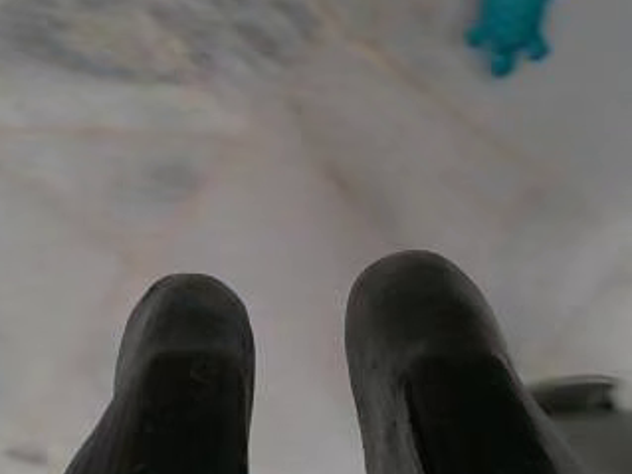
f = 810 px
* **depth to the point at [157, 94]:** 64 centimeters
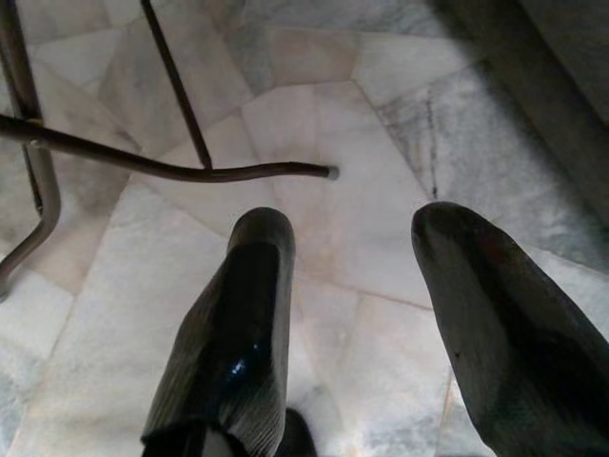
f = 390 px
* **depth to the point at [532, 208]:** 68 centimeters
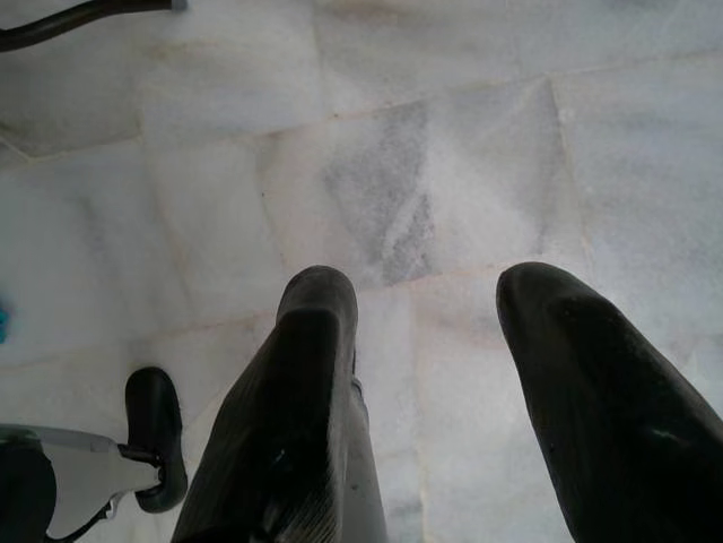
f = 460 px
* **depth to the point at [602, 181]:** 64 centimeters
